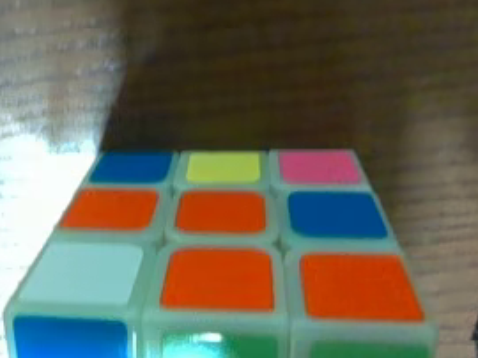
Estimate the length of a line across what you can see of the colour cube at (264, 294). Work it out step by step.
Actual span: about 5.5 cm
Edges: (15, 294), (416, 294)
Span in pixels = 416 - 15 = 401 px
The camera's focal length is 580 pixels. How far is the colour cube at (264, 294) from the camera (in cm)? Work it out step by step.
Distance from the camera = focal length * actual span / span in pixels = 580 * 5.5 / 401 = 8.0 cm
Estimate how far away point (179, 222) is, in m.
0.10
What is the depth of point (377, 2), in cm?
11.4
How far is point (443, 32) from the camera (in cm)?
11.6
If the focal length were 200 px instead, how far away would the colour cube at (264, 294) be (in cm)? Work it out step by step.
Distance from the camera = focal length * actual span / span in pixels = 200 * 5.5 / 401 = 2.7 cm
